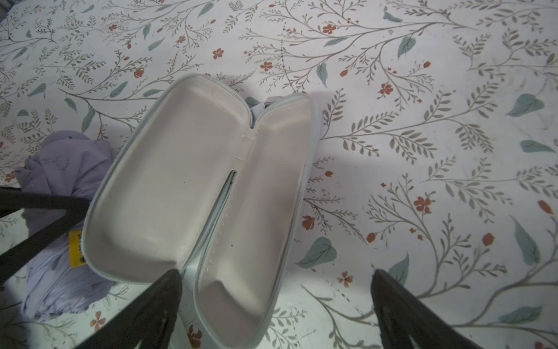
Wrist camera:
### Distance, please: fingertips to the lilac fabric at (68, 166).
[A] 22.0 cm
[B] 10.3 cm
[A] 22.0 cm

